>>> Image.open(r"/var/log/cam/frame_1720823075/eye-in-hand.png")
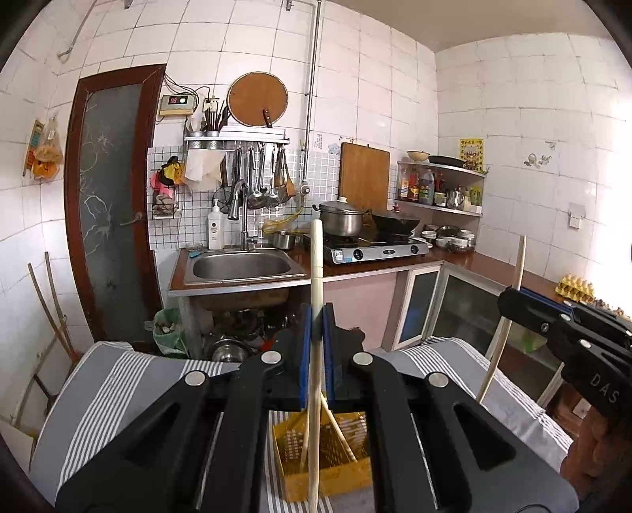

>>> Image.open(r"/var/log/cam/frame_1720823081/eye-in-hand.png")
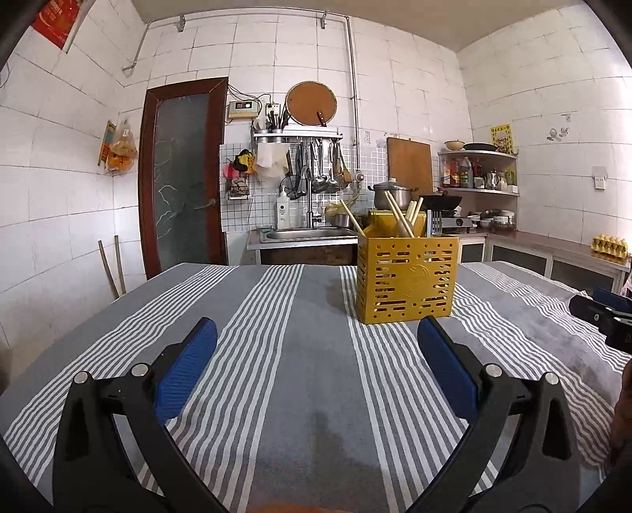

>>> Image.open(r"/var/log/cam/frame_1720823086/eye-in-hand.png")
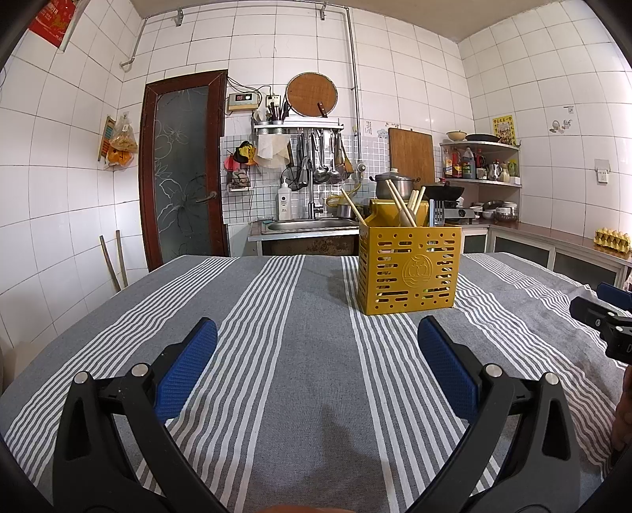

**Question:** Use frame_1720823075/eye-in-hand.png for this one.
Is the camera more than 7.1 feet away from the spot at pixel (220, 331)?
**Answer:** no

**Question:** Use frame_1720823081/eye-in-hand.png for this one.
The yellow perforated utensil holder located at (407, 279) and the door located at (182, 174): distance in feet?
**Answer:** It comes to 5.3 feet.

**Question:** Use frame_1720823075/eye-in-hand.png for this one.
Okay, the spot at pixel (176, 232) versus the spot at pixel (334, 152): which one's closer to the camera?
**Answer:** the spot at pixel (176, 232)

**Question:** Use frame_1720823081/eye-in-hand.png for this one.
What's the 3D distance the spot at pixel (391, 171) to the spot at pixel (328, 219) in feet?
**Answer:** About 2.1 feet.

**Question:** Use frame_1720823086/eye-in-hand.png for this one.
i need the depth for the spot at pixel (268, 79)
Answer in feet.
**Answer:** Roughly 4.5 feet.

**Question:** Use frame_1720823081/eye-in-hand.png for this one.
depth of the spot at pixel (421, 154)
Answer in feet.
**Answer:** 5.8 feet, roughly.

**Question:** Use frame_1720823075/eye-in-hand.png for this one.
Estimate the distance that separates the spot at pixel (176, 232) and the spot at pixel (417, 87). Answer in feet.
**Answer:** Roughly 7.4 feet in a straight line.

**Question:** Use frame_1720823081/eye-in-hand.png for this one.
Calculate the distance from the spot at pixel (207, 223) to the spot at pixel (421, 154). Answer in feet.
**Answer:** Just about 5.7 feet.

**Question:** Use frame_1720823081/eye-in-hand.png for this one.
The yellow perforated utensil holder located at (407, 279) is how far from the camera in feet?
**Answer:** 1.1 feet from the camera.

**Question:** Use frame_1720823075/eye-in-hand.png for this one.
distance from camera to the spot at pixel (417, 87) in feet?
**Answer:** Somewhere near 5.6 feet.

